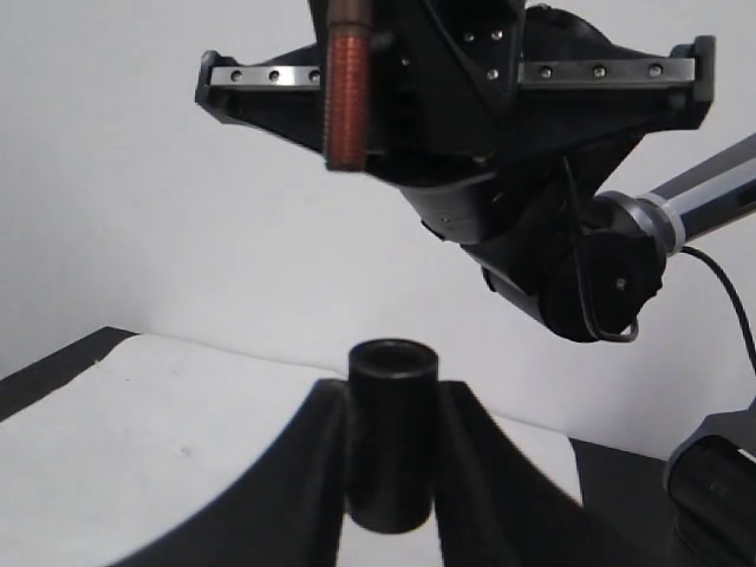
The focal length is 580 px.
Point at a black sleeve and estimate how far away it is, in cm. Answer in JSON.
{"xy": [392, 473], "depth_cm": 10.4}
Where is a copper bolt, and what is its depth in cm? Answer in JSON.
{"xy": [349, 89], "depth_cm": 12.2}
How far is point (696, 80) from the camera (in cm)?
16.2
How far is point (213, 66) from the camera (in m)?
0.202
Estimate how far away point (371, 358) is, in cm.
10.9
